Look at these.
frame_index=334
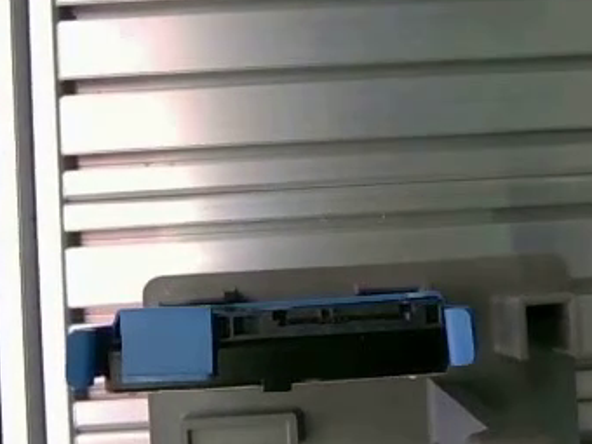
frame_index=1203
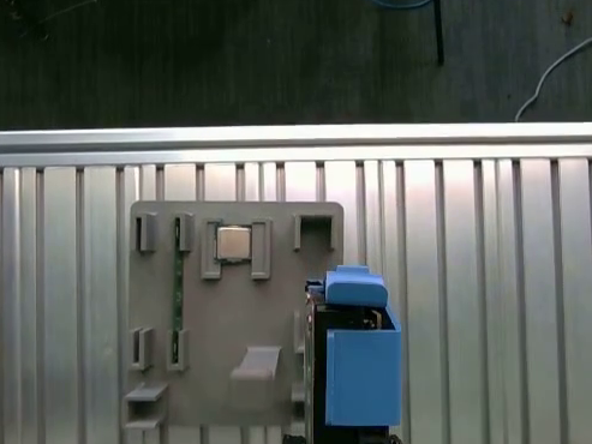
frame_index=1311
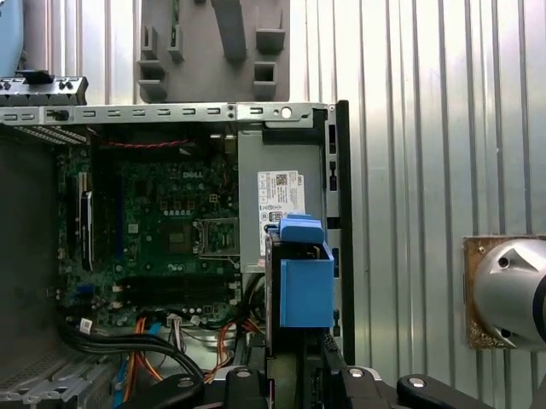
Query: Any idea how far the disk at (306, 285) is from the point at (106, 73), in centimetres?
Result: 47.3 centimeters
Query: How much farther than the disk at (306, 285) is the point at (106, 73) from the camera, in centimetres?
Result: 34.2 centimeters
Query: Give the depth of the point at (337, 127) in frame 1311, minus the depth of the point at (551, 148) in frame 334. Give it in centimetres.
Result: -5.2 centimeters
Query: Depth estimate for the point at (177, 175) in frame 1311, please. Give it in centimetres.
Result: 44.9 centimeters
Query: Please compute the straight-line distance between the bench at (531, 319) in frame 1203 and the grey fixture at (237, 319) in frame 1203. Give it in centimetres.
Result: 29.1 centimeters
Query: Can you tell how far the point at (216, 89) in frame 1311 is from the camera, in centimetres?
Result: 46.5 centimeters
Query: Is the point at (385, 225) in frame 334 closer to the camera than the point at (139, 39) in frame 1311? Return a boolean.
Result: True
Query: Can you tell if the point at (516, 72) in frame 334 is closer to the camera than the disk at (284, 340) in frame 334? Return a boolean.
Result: False
